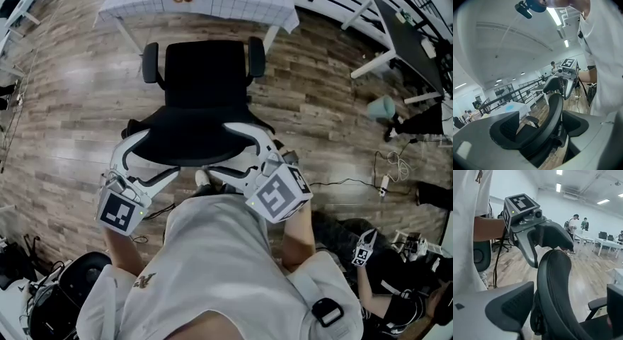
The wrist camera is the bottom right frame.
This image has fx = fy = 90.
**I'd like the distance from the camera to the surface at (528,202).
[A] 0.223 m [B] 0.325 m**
[A]

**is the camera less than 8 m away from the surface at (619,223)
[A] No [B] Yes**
[B]

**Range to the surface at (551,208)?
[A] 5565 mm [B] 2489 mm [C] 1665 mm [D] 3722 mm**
[A]

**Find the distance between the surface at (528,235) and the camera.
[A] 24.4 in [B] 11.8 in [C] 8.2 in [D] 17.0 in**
[C]

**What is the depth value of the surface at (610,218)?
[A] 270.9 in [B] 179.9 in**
[B]

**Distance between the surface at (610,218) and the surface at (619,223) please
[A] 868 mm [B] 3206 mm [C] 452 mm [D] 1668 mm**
[A]

